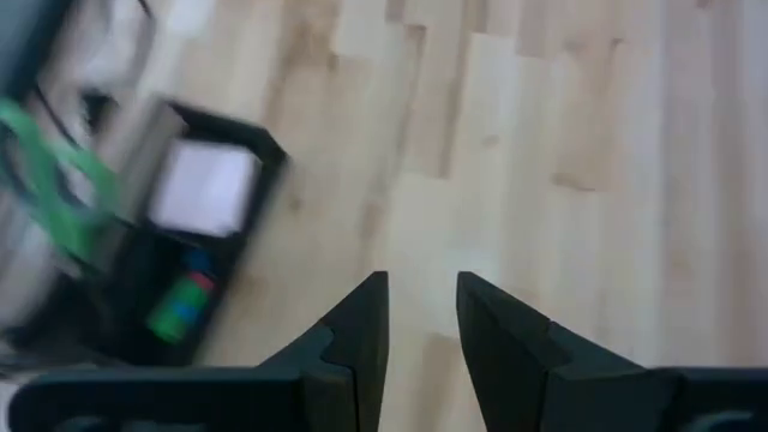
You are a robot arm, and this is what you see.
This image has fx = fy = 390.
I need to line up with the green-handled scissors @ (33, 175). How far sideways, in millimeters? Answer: left by 207 mm
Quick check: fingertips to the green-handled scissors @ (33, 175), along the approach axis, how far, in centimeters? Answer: 11.2 cm
